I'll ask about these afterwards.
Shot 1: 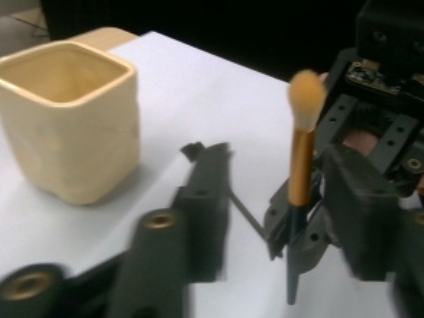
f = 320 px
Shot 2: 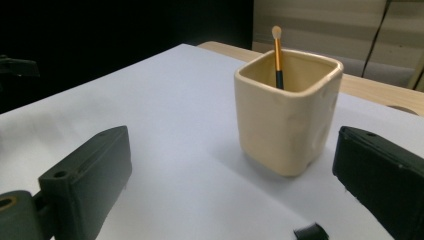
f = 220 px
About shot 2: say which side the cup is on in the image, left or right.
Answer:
right
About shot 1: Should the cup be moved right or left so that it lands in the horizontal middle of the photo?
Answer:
right
